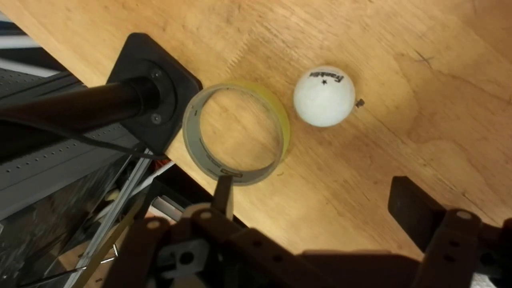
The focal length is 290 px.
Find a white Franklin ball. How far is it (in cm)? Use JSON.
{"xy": [324, 97], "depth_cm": 18.0}
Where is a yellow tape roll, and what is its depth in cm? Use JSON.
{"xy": [283, 120], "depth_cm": 21.9}
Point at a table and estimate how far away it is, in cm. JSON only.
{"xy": [339, 176], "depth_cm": 23.4}
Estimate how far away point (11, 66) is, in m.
0.937
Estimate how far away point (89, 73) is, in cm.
27.0
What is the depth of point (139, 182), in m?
1.402
